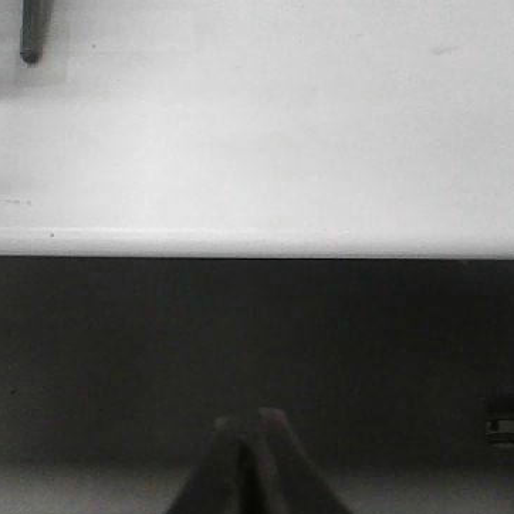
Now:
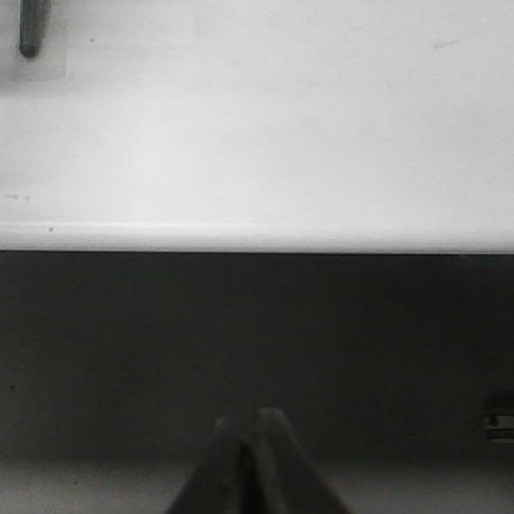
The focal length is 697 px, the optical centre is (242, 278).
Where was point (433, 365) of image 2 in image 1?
[434, 370]
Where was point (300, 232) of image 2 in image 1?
[302, 237]
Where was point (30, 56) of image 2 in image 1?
[32, 61]
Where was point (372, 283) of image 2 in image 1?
[372, 287]
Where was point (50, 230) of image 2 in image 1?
[52, 236]
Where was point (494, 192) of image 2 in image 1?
[496, 198]
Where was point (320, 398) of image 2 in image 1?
[320, 403]
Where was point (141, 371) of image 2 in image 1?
[141, 375]
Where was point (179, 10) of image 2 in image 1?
[181, 16]
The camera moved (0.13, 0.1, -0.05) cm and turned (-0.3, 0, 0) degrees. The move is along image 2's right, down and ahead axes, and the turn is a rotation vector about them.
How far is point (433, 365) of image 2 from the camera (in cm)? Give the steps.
Match in image 1: (434, 370)
Lens distortion: small
Corrected for the turn = (434, 370) rotated by (0.3, 0, 0) degrees = (434, 366)
Disparity in x = 434 − 433 = 1 px, too small to triangulate
Depth by eye ≈ 114.1 cm
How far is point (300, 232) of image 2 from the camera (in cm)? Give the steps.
Match in image 1: (302, 237)
Lens distortion: small
Corrected for the turn = (302, 237) rotated by (0.3, 0, 0) degrees = (302, 233)
Disparity in x = 302 − 300 = 2 px, too small to triangulate
Depth by eye ≈ 37.7 cm
